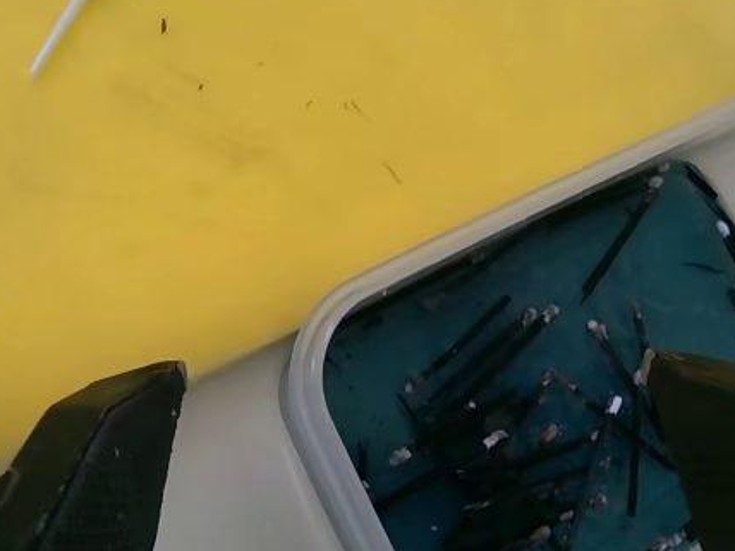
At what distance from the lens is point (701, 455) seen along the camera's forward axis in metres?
0.087

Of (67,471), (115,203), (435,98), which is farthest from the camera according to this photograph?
(435,98)

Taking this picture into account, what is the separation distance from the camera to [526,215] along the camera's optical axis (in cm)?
17.6

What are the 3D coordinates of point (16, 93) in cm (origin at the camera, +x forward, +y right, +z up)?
(18.9, -9.9, 5.1)

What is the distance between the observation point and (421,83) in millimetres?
230

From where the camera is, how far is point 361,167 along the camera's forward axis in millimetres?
218

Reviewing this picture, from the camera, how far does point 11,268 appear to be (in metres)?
0.180

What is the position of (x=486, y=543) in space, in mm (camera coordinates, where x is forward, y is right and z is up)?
(210, 38, -85)

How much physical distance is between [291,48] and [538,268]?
0.360 feet

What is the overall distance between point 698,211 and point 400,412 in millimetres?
143

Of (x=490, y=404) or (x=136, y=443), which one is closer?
(x=136, y=443)

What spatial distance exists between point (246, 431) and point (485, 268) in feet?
0.307

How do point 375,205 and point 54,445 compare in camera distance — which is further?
point 375,205

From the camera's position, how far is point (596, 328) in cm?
23.4

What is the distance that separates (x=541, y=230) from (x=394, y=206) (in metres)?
0.055

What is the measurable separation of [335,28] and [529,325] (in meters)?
0.118

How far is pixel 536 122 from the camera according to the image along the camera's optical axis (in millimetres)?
241

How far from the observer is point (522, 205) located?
0.178 metres

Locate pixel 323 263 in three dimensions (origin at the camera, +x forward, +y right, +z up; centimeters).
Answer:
(20.7, -1.3, 0.4)

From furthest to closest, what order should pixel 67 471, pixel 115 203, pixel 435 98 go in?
1. pixel 435 98
2. pixel 115 203
3. pixel 67 471

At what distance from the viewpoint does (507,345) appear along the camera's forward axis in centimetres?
22.1

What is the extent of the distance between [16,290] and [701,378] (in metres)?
0.167

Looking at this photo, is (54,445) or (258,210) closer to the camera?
(54,445)
